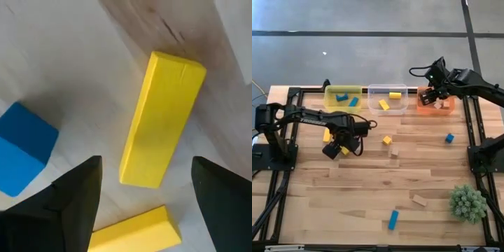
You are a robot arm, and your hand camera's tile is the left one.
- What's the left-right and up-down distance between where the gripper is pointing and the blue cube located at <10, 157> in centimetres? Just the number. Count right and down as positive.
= -6.5, -0.8
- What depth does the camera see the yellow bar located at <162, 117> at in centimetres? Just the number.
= 10.8
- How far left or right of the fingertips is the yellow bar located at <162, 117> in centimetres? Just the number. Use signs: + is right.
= +0.5
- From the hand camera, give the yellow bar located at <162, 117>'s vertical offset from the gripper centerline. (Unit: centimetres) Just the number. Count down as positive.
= -2.3
